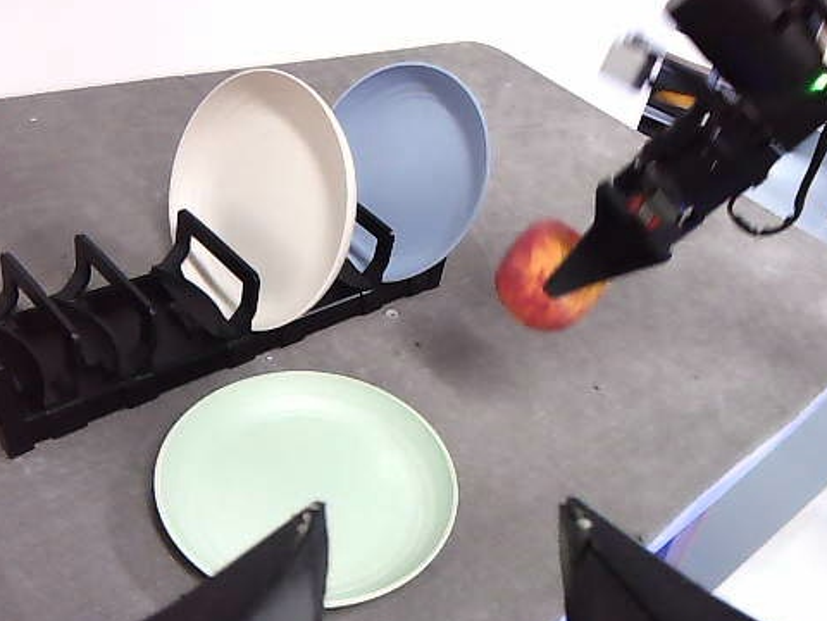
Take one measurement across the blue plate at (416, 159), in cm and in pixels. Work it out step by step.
True size ≈ 18.6 cm
Edges: (396, 65), (447, 255)
Apparent size = √((447 - 396)² + (255 - 65)²) = 197 px
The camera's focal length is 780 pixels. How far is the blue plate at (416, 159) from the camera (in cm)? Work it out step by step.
Distance = focal length · true size / apparent size = 780 · 18.6 / 197 = 73.6 cm
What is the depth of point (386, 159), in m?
0.728
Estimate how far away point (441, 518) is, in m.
0.538
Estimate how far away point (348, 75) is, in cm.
109.0
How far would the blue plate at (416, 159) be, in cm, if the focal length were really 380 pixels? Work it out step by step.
Distance = focal length · true size / apparent size = 380 · 18.6 / 197 = 35.9 cm
